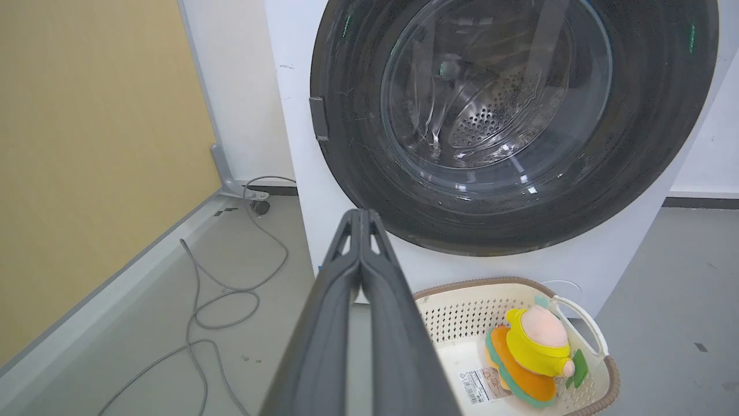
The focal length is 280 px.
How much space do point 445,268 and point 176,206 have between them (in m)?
0.87

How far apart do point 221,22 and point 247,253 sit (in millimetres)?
746

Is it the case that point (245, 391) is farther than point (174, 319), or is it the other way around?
point (174, 319)

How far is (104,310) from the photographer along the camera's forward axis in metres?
0.71

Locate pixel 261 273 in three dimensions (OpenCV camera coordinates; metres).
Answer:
(-0.306, 0.210, 0.820)

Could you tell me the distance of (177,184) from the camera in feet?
3.02

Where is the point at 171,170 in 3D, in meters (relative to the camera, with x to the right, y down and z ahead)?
(-0.624, -0.098, 0.894)

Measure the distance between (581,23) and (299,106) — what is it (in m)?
0.39

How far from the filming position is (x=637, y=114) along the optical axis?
1.135ft

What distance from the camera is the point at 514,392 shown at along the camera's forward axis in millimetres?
471

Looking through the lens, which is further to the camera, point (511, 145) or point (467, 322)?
point (467, 322)

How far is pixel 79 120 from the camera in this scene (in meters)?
0.62

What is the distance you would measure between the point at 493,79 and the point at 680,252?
2.820 feet

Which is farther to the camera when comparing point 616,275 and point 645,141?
point 616,275

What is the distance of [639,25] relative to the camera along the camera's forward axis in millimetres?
305

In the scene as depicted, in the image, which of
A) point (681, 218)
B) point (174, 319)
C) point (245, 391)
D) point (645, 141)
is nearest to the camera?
point (645, 141)

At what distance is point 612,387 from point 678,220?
894 mm

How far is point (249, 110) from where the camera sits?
1.03 m

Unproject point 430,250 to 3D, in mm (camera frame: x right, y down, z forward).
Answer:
(124, 96, 547)

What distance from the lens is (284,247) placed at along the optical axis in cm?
91.3

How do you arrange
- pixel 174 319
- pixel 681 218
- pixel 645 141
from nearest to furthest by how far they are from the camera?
pixel 645 141 → pixel 174 319 → pixel 681 218

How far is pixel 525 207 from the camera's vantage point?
43.9cm

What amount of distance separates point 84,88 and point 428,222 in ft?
2.71
